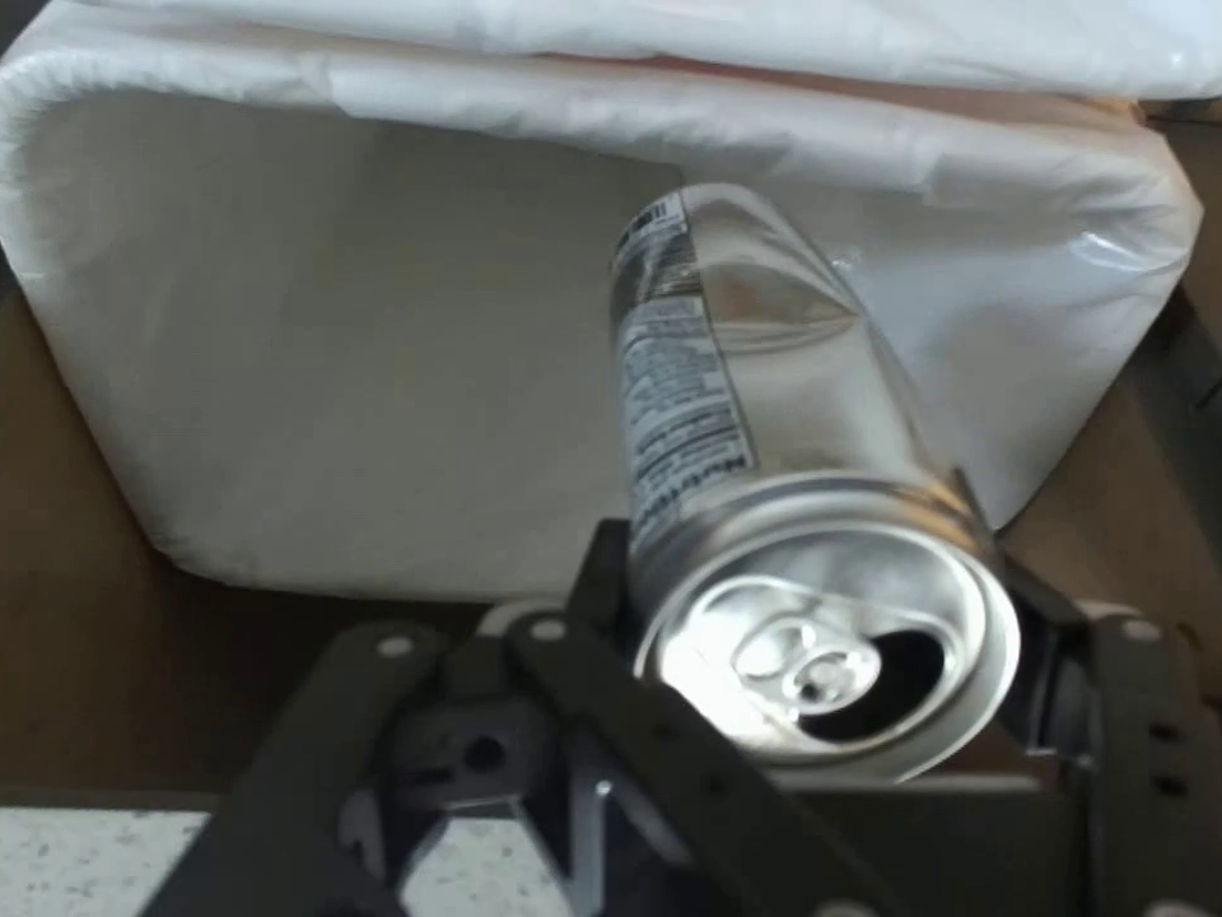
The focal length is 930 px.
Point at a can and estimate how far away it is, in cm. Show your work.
Pixel: (789, 420)
Opposite edges: (629, 493), (957, 472)
Apparent size = √((957 − 629)² + (493 − 472)²) = 329 px
Physical size ≈ 5.0 cm
Distance = focal length × physical size ÷ apparent size = 930 × 5.0 ÷ 329 = 14.1 cm
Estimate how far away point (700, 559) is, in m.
0.132
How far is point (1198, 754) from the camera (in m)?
0.091
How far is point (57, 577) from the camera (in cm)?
33.9
